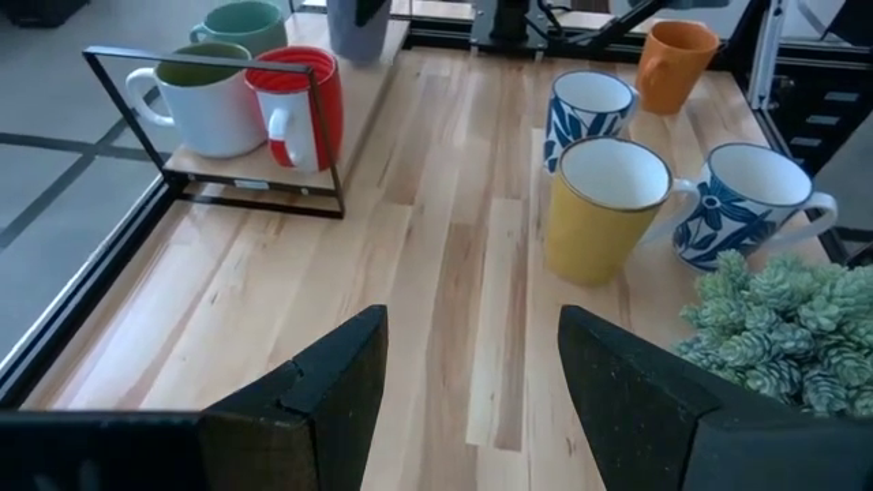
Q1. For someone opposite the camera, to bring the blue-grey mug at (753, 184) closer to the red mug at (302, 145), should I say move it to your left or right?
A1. Right.

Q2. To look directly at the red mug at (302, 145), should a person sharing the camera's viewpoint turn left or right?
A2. Left.

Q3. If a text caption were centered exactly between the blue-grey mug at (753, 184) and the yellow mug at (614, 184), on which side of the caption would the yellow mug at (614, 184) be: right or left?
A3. Left.

